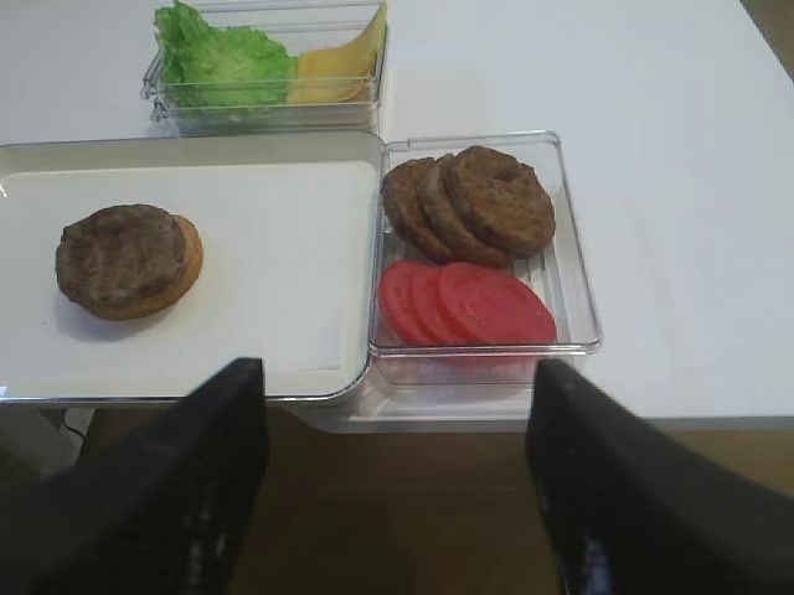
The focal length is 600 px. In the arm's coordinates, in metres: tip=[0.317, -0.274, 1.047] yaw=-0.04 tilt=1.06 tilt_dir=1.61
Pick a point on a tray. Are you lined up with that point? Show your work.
Tray: pixel (249, 156)
Spot straight below the gripper: below the picture
Error right in the picture ≈ -0.160 m
Error up in the picture ≈ 0.356 m
Picture right, in the arm's axes = (cos(yaw), sin(yaw)) = (cos(-0.04), sin(-0.04)) = (0.999, -0.040)
Picture up, in the arm's axes = (-sin(yaw), cos(yaw)) = (0.040, 0.999)
Move = error right × picture right + error up × picture up = -0.160 × (0.999, -0.040) + 0.356 × (0.040, 0.999) = (-0.146, 0.362) m
Target = tip + move = (0.317, -0.274) + (-0.146, 0.362) = (0.171, 0.088) m
Length of the move = √((-0.146)² + 0.362²) = 0.390 m
Lined up (within 0.02 m)? 0.390 ≥ 0.02, so no
